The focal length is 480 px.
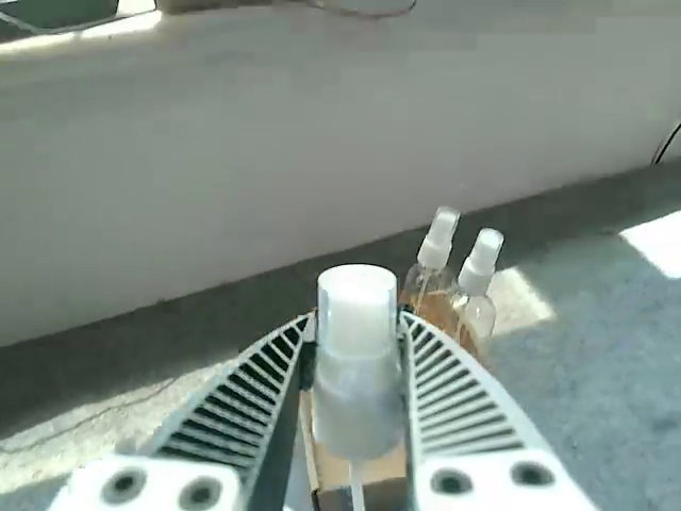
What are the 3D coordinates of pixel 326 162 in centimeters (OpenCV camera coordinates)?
(-1.4, -9.4, 48.9)

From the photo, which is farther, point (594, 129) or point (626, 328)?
point (594, 129)

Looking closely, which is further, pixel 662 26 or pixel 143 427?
pixel 662 26

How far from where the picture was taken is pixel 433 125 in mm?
505

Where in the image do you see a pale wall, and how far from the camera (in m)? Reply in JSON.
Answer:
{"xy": [318, 138], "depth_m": 0.470}

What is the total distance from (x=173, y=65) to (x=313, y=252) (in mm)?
247

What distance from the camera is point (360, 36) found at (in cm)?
42.0

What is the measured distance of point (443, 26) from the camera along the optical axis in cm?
43.7

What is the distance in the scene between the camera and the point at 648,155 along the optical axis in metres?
0.647

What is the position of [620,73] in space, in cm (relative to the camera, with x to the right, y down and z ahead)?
(31.8, -20.5, 54.5)

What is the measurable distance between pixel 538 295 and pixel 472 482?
452mm

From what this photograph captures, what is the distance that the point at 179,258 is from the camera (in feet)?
1.631

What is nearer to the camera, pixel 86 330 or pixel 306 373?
pixel 306 373

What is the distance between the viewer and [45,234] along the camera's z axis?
1.431 ft

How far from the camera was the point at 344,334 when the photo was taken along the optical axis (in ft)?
0.393

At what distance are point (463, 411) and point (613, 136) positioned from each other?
62.7cm

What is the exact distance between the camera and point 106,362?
0.461 m

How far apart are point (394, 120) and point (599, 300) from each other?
0.271m
